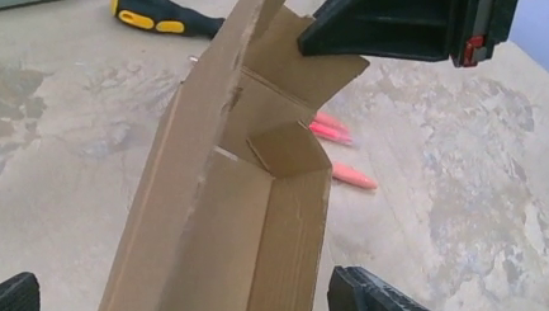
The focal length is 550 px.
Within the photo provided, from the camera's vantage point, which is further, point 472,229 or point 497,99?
point 497,99

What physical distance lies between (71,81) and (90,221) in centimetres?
12.1

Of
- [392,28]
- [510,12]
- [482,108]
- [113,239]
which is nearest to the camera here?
[510,12]

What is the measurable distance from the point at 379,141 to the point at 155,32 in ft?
0.70

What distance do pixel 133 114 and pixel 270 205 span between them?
128 mm

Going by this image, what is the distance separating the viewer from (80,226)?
0.34 m

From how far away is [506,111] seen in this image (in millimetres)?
572

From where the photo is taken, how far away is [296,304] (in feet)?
1.01

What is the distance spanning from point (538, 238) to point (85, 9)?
1.409ft

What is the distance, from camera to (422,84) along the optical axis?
552 millimetres

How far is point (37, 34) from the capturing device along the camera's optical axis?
42.0 centimetres

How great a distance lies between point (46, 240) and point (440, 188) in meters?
0.32

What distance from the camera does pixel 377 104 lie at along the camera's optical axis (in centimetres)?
51.0

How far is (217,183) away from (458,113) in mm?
290

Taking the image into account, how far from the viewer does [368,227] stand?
422 millimetres

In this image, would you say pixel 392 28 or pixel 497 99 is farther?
pixel 497 99

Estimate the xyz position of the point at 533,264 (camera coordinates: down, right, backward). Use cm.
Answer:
(9.0, 20.9, -45.9)

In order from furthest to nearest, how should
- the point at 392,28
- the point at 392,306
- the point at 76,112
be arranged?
1. the point at 76,112
2. the point at 392,28
3. the point at 392,306

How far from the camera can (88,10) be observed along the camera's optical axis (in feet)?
1.49

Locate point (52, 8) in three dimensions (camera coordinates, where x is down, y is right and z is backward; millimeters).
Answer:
(-122, -184, -442)

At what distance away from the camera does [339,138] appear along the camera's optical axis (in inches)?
18.14

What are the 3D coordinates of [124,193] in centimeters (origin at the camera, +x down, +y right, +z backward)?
(2.6, -10.3, -36.4)

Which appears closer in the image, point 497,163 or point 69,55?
point 69,55
